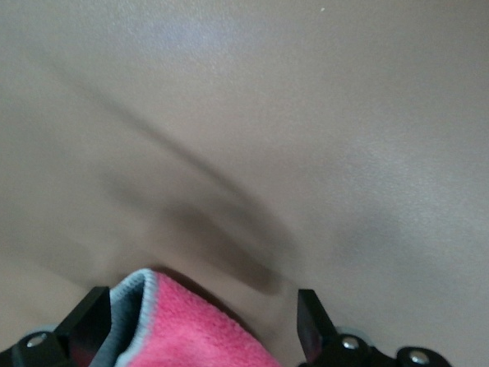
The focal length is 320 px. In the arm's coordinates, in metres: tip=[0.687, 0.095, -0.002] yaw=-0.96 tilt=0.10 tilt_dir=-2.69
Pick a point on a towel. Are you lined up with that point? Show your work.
Towel: pixel (168, 332)
Spot straight below the gripper: (207, 294)
Gap right in the image ≈ -0.016 m
Gap up in the image ≈ -0.004 m
Image right, in the arm's axes = (cos(yaw), sin(yaw)) = (cos(-0.96), sin(-0.96)) = (0.574, -0.819)
Image up, in the arm's axes = (-sin(yaw), cos(yaw)) = (0.819, 0.574)
Move = gap right * image right + gap up * image up = -0.016 * (0.574, -0.819) + (-0.004) * (0.819, 0.574) = (-0.012, 0.011) m
New position = tip + move = (0.687, 0.095) + (-0.012, 0.011) = (0.675, 0.106) m
Distance to move = sqrt((-0.012)^2 + 0.011^2) = 0.016 m
Lined up (within 0.02 m)? 0.016 < 0.02, so yes
